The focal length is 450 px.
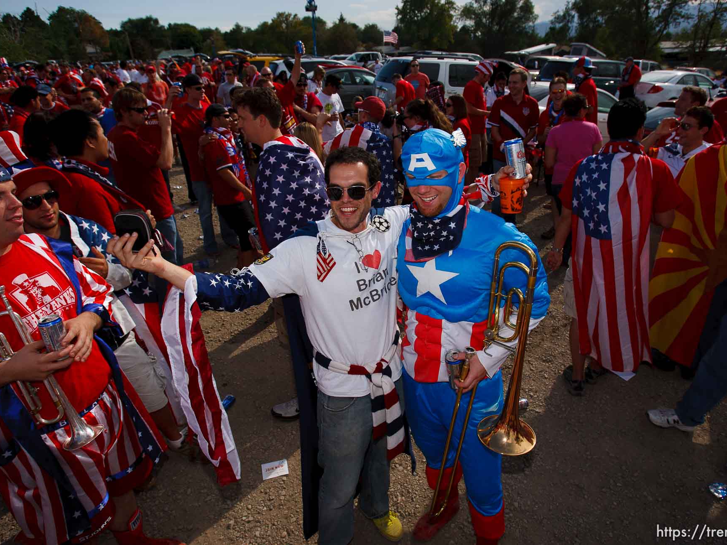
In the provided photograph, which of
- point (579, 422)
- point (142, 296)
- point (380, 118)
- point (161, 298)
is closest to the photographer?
point (161, 298)

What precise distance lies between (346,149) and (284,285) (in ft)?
2.44

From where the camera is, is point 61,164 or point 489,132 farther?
point 489,132

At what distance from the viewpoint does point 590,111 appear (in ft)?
23.0

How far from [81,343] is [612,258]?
3621 mm

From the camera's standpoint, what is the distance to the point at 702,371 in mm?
3226

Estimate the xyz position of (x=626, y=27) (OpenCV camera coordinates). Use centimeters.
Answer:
(2177, -2027, 3627)

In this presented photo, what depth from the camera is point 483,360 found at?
216 cm

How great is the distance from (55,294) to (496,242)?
2164mm

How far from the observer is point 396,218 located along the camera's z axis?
8.26 feet

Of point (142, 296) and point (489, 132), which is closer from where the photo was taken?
point (142, 296)

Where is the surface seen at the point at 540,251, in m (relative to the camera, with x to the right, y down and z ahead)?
(2.62, -0.31, 6.55)

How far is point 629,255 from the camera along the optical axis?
351 centimetres

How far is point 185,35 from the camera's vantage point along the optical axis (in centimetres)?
6468

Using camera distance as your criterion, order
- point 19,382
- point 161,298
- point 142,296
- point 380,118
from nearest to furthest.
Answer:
point 19,382 → point 161,298 → point 142,296 → point 380,118

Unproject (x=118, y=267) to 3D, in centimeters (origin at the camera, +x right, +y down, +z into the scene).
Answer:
(-147, -3, 274)

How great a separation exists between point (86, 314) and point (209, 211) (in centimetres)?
463

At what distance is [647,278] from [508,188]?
2.22m

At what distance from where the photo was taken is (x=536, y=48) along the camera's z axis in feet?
110

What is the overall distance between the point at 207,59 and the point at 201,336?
39839mm

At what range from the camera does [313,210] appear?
10.7ft

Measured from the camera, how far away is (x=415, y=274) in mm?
2245

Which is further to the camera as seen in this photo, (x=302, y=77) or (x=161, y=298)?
(x=302, y=77)
